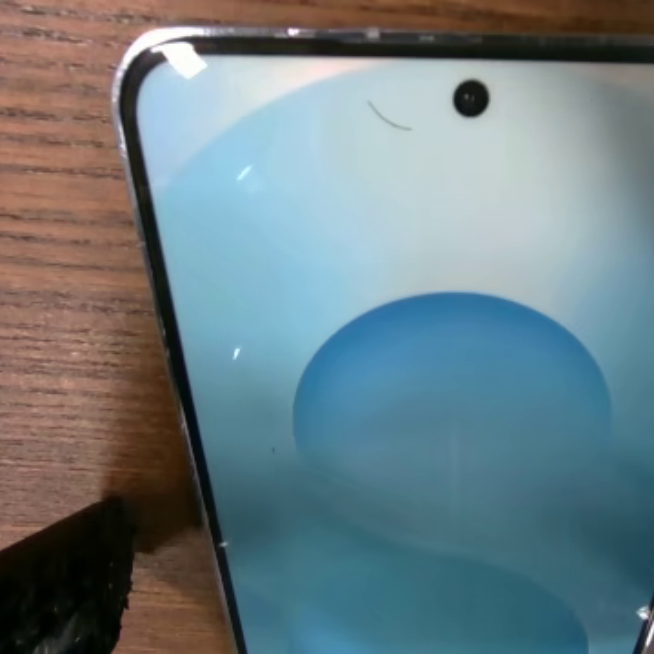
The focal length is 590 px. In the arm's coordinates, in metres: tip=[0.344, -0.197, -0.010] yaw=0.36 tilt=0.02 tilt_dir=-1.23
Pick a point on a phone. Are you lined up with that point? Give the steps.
Phone: pixel (471, 220)
Going straight down, the gripper lands at: (411, 536)
Error right in the image ≈ 0.007 m
Error up in the image ≈ 0.055 m
Image right, in the arm's axes = (cos(yaw), sin(yaw)) = (cos(0.36), sin(0.36)) = (0.936, 0.352)
Image up, in the arm's axes = (-sin(yaw), cos(yaw)) = (-0.352, 0.936)
Move = error right × image right + error up × image up = 0.007 × (0.936, 0.352) + 0.055 × (-0.352, 0.936) = (-0.013, 0.054) m
New position = tip + move = (0.344, -0.197) + (-0.013, 0.054) = (0.331, -0.143) m
Length of the move = √((-0.013)² + 0.054²) = 0.056 m
Lined up (within 0.02 m)? 0.056 ≥ 0.02, so no
